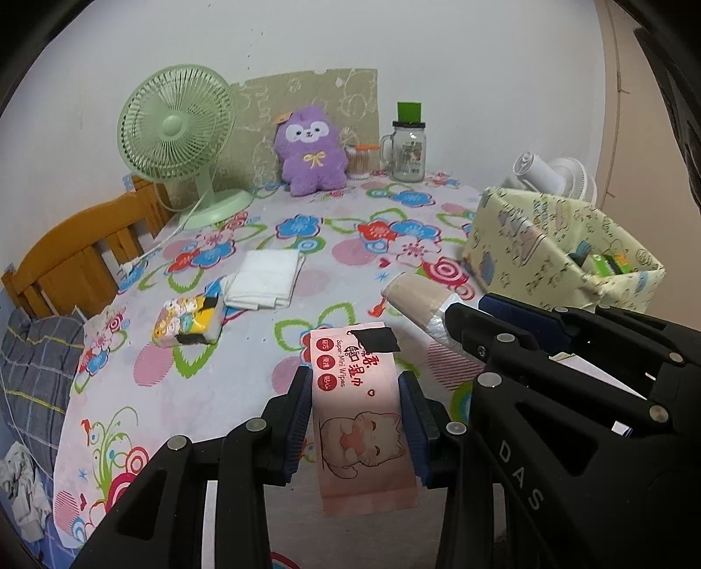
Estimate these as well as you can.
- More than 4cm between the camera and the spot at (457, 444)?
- yes
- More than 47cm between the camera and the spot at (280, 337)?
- no
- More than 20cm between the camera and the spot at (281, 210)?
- yes
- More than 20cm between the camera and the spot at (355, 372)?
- no
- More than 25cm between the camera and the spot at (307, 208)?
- yes
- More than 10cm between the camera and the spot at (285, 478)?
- no
